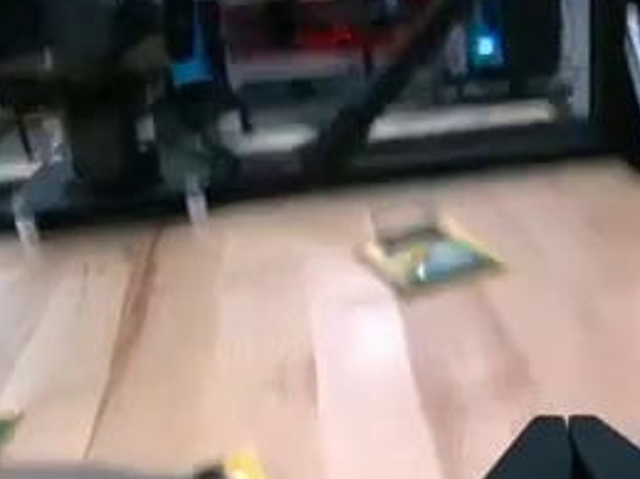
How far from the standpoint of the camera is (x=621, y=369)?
0.330 meters

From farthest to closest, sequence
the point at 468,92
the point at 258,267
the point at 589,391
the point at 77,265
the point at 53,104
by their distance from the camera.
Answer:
the point at 468,92
the point at 53,104
the point at 77,265
the point at 258,267
the point at 589,391

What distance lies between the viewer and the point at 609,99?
0.571 metres

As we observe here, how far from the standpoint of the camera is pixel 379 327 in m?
0.395

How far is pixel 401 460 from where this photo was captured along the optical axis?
0.974ft

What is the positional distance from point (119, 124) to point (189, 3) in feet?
0.823

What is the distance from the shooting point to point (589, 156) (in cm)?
58.7

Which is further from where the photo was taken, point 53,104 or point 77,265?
point 53,104

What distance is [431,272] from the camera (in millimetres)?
438

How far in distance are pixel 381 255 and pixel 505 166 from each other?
17.1 cm

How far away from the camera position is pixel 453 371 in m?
0.349

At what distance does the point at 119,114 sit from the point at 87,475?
1.000 ft

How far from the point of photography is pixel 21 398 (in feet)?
1.255

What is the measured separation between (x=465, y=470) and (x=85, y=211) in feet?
1.199

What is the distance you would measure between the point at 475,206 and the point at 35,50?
1.015 ft

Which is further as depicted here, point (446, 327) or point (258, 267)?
point (258, 267)

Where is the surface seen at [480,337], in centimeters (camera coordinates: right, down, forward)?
(7.6, 4.6, 37.3)

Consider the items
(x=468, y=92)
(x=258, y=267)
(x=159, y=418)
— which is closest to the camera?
(x=159, y=418)

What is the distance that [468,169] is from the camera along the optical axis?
589mm

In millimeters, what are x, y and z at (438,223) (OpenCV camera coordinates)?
(76, -10, 507)

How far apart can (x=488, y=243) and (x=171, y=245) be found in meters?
0.199

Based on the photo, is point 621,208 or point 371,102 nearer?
point 621,208

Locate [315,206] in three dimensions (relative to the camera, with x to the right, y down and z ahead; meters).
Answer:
(0.000, -0.022, 0.567)
